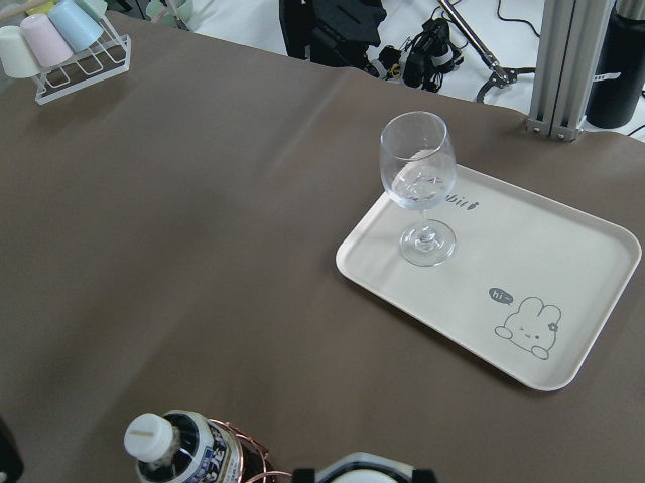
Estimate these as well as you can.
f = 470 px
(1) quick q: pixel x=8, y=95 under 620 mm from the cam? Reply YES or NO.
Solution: NO
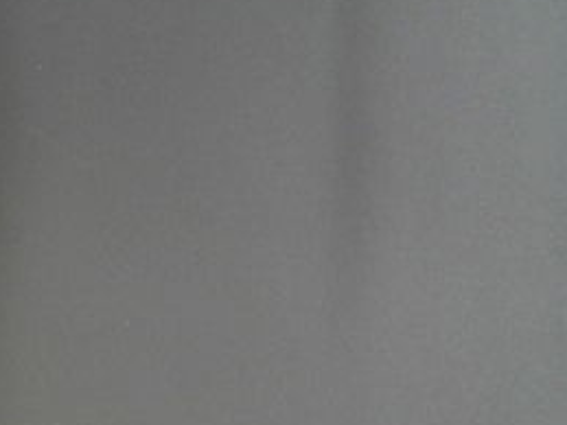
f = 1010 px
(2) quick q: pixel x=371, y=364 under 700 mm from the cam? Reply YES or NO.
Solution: YES
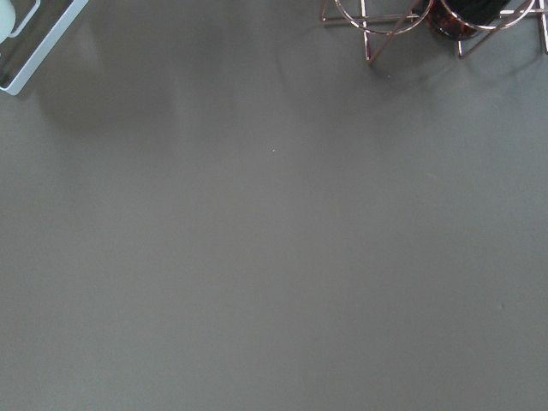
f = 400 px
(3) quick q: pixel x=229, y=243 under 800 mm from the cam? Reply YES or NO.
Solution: YES
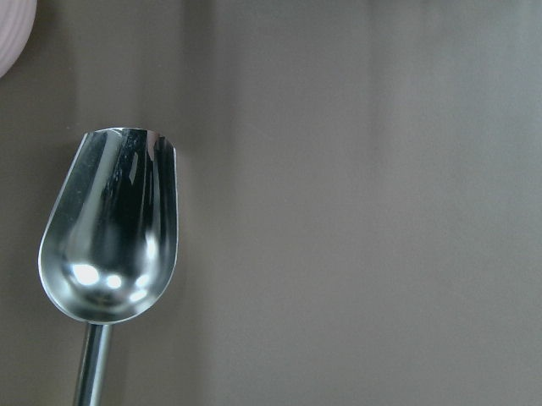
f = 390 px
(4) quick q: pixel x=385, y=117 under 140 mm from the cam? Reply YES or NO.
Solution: NO
